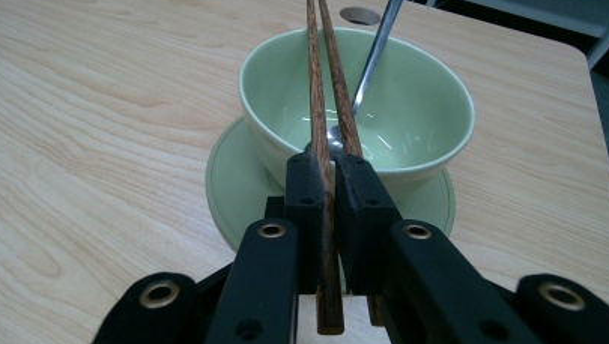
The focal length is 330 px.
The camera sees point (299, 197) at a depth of 3.2 inches.
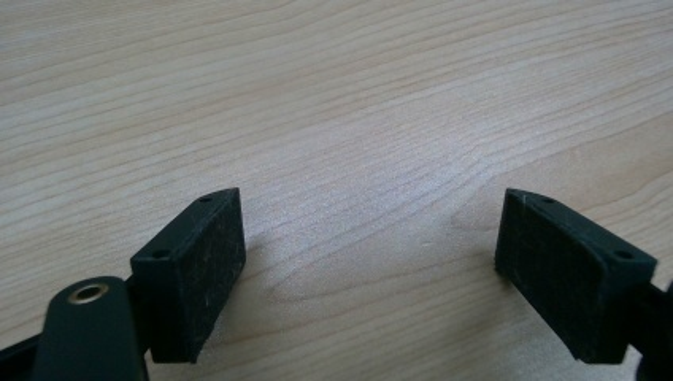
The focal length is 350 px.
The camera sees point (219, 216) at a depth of 3.1 inches.
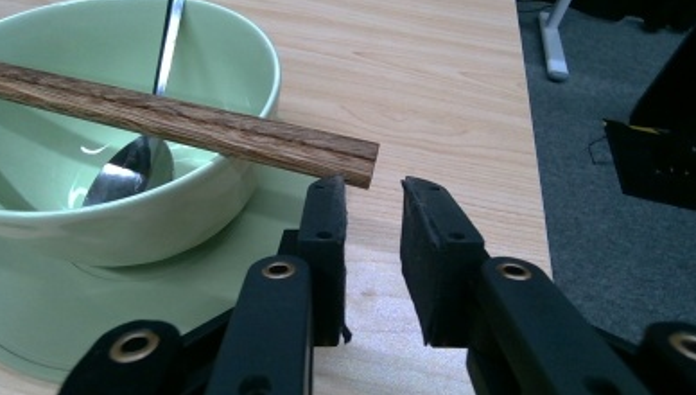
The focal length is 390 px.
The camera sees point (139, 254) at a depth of 5.0 inches.
